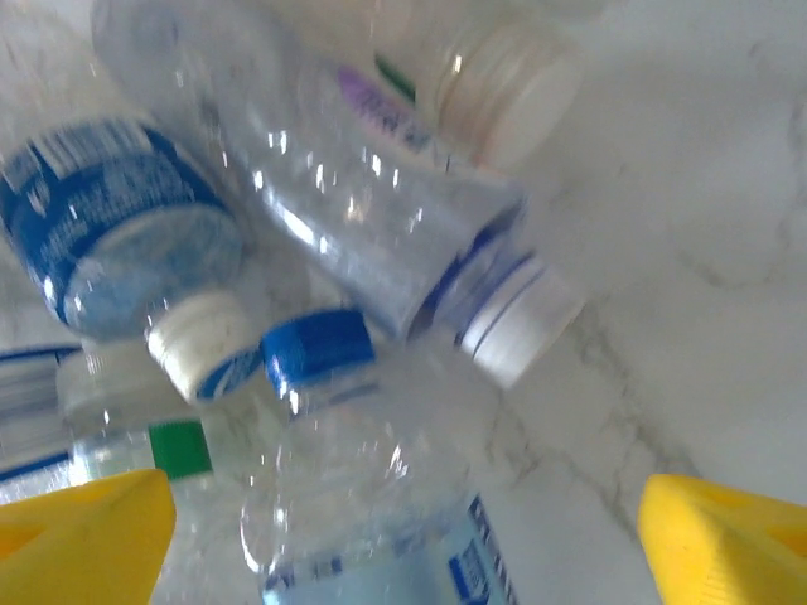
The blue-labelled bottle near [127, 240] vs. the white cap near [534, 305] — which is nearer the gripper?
The white cap
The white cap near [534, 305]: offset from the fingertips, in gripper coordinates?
3.1 cm right / 2.1 cm up / 4.1 cm forward
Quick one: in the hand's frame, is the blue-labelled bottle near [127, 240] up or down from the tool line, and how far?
3.0 cm up
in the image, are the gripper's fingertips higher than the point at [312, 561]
Yes
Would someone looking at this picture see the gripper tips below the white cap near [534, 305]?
Yes
